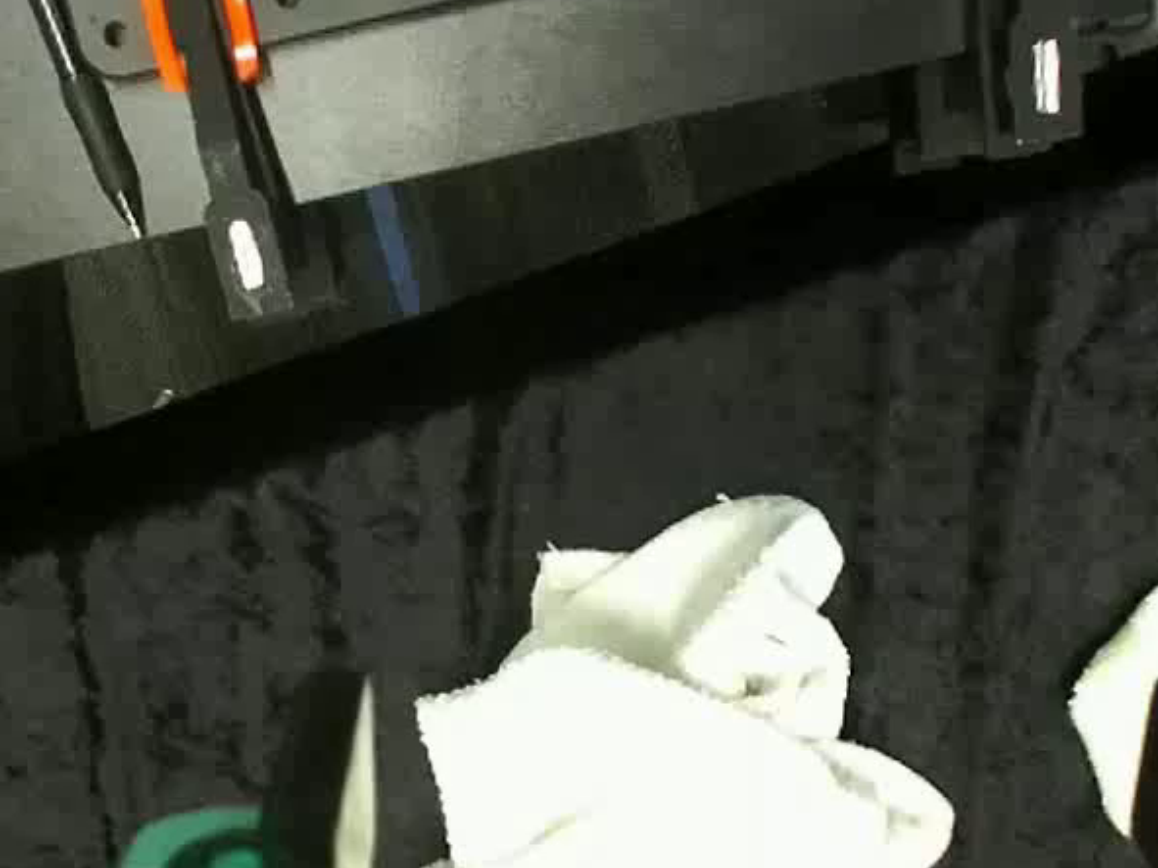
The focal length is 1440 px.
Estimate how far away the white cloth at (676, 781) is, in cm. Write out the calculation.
Real span ≈ 15.1 cm
Edge pixels: (443, 810), (883, 756)
Apparent span = √((883 − 443)² + (810 − 756)²) = 443 px
Depth = focal length × real span / apparent span = 1440 × 15.1 / 443 = 49.1 cm
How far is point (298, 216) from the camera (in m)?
0.452
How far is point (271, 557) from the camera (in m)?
0.499
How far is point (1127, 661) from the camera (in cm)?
48.2
